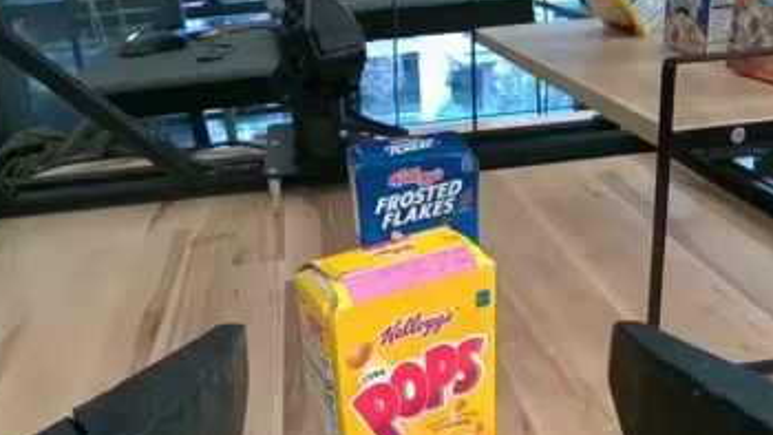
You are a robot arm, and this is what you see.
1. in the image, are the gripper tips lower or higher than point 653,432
higher
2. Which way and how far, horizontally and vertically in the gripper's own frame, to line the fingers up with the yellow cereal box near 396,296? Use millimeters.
1 left, 63 down
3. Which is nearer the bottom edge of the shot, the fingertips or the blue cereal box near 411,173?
the fingertips
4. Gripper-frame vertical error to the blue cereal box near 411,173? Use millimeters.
62 down
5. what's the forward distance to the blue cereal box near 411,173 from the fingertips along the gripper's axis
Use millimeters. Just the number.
313
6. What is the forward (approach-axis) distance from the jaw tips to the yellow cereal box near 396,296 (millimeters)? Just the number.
149
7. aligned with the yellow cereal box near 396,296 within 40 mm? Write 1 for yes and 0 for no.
0
